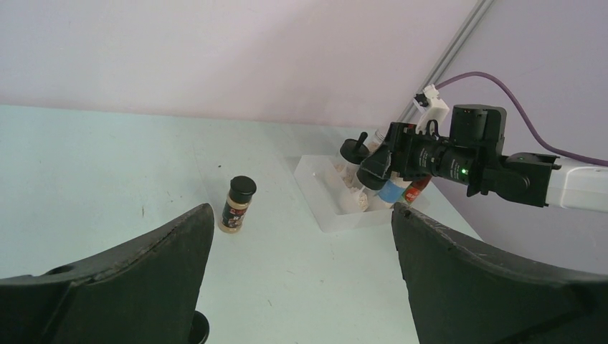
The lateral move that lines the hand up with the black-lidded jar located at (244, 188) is 3.6 inches to the left.
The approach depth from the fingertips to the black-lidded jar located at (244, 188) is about 8.0 inches.
